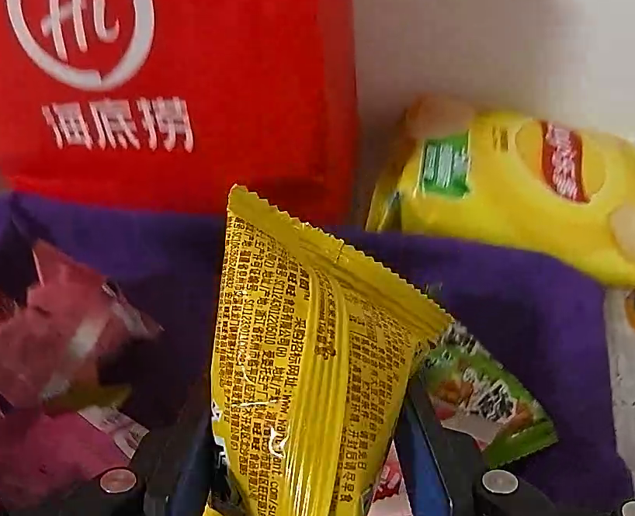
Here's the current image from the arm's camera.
What's the depth to the spot at pixel (634,410)? Use mm. Format: JSON -> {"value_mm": 193}
Judging from the image, how far is the spot at pixel (357,511) from the spot at pixel (26,102)? Use mm. Format: JSON -> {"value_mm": 255}
Which is further into the scene, the spot at pixel (177,316) or the spot at pixel (314,347)? Format: JSON -> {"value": "spot at pixel (177,316)"}
camera-to-spot at pixel (61,359) minus camera-to-spot at pixel (357,511)? Use mm. Format: JSON -> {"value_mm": 100}
i need the depth for the spot at pixel (520,334)
Use mm. Format: JSON -> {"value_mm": 206}
Please report the distance between the lens and the spot at pixel (26,102). Use mm. Format: JSON -> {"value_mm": 219}
